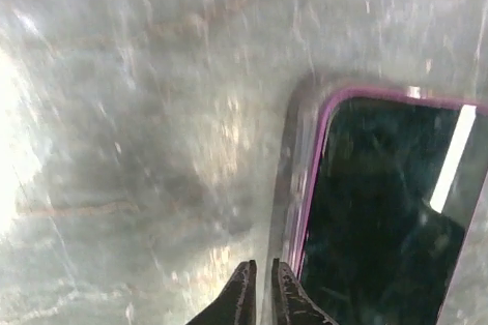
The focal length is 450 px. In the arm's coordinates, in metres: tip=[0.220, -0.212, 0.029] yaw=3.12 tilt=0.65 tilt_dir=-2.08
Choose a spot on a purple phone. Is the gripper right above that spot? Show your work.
Purple phone: pixel (389, 149)
Going straight down, the gripper lands at: (244, 250)
Gap right in the picture ~ 0.047 m
Gap up in the picture ~ 0.039 m
Picture right, in the arm's axes = (cos(yaw), sin(yaw)) = (cos(3.12), sin(3.12)) = (-1.000, 0.022)
Picture up, in the arm's axes = (-sin(yaw), cos(yaw)) = (-0.022, -1.000)
Move = gap right * picture right + gap up * picture up = 0.047 * (-1.000, 0.022) + 0.039 * (-0.022, -1.000) = (-0.048, -0.038) m
Goal = tip + move = (0.220, -0.212) + (-0.048, -0.038) = (0.172, -0.250) m
Length of the move = sqrt((-0.048)**2 + (-0.038)**2) = 0.061 m
Lined up (within 0.02 m)? 0.061 >= 0.02, so no
